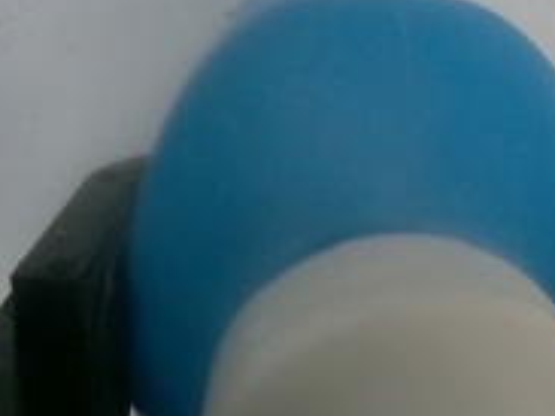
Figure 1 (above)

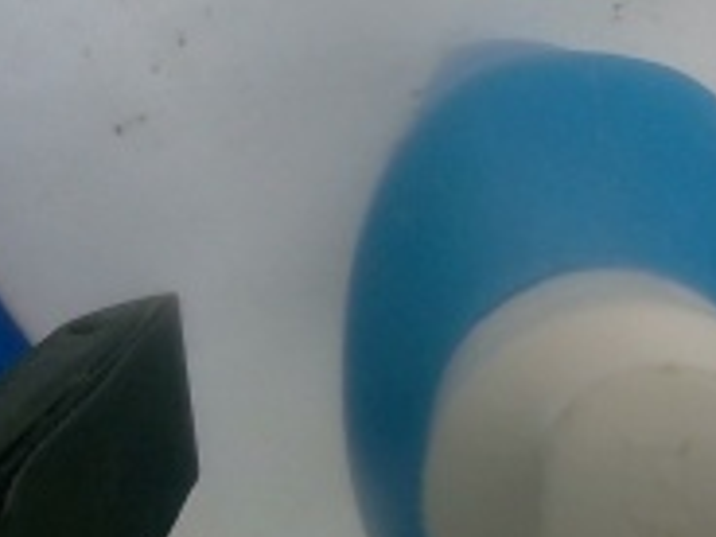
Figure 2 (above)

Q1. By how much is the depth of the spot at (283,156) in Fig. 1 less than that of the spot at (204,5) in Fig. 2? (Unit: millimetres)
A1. 168

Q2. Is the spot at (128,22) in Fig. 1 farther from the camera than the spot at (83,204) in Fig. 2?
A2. No.

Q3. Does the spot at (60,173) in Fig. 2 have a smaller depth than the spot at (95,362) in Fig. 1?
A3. No.

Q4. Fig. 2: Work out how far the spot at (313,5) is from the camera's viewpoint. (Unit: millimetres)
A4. 240

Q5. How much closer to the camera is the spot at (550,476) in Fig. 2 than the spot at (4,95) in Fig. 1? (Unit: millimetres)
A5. 160

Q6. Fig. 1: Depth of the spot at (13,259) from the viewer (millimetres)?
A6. 240

